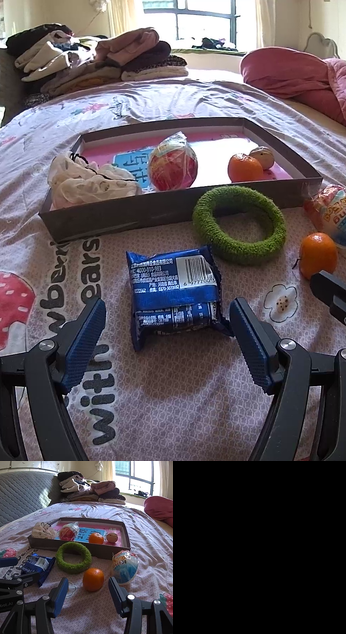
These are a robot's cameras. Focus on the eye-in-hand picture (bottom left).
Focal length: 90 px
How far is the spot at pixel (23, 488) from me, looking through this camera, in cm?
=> around 66.2 cm
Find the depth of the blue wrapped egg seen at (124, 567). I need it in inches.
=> around 5.0 in
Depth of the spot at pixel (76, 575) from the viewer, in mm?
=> around 170 mm
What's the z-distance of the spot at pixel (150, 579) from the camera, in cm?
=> around 14.6 cm
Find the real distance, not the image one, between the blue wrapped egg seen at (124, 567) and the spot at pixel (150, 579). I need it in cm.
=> around 7.9 cm
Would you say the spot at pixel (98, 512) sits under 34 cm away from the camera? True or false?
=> false
